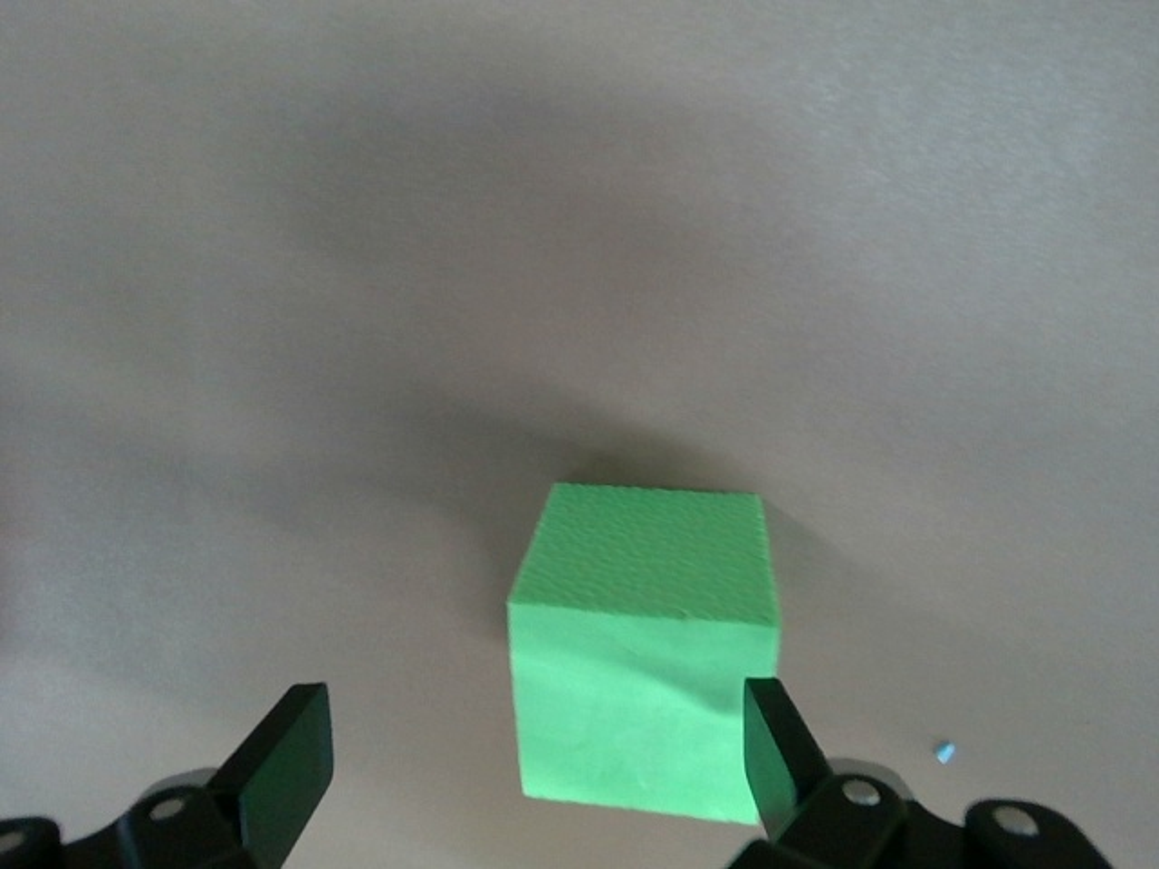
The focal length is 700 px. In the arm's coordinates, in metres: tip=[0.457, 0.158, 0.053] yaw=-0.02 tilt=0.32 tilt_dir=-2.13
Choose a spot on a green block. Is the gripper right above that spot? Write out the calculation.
Green block: at (641, 607)
Spot straight below the gripper: (537, 692)
Offset right in the image ≈ 0.024 m
Offset up in the image ≈ 0.023 m
Image right, in the arm's axes = (cos(yaw), sin(yaw)) = (cos(-0.02), sin(-0.02)) = (1.000, -0.020)
Image up, in the arm's axes = (-sin(yaw), cos(yaw)) = (0.020, 1.000)
Move = offset right · image right + offset up · image up = 0.024 · (1.000, -0.020) + 0.023 · (0.020, 1.000) = (0.024, 0.023) m
New position = tip + move = (0.457, 0.158) + (0.024, 0.023) = (0.481, 0.181) m
Length of the move = √(0.024² + 0.023²) = 0.033 m
Lined up (within 0.02 m)? 0.033 ≥ 0.02, so no
